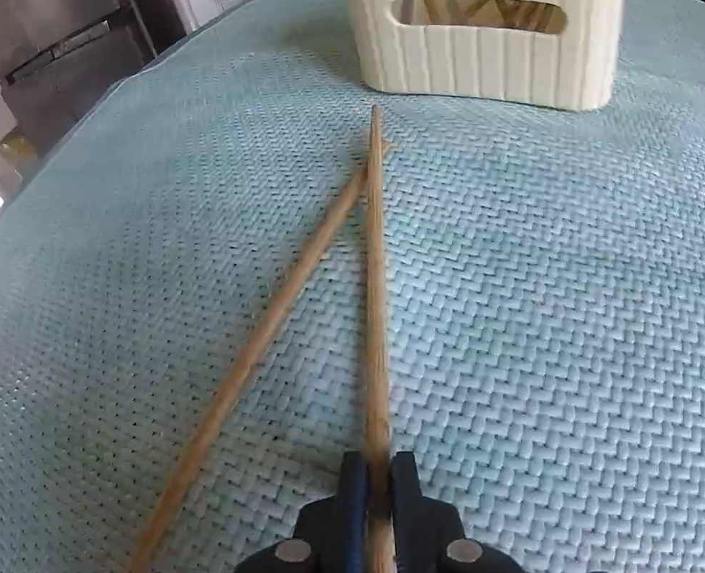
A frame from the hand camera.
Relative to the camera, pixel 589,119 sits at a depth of 22 centimetres.
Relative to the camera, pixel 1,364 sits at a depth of 20 centimetres.
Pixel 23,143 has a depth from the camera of 132 centimetres.
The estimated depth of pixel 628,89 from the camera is 24 centimetres.
